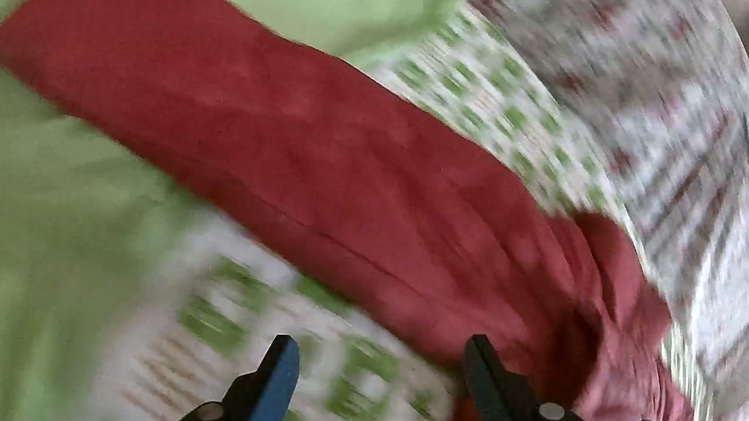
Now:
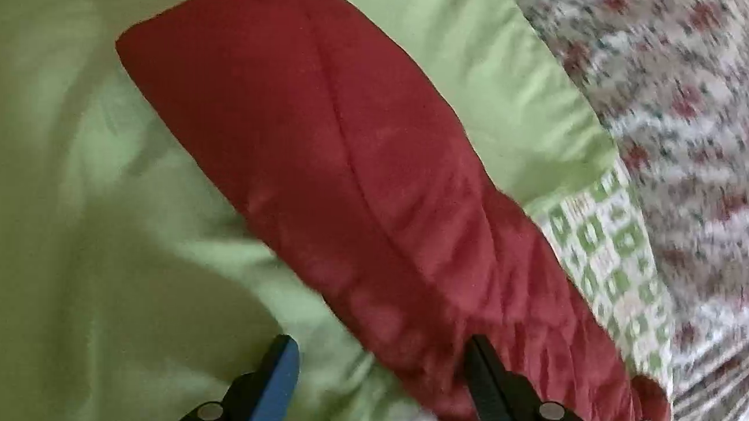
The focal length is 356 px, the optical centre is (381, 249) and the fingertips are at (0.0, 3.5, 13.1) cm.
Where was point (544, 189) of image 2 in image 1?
[378, 45]
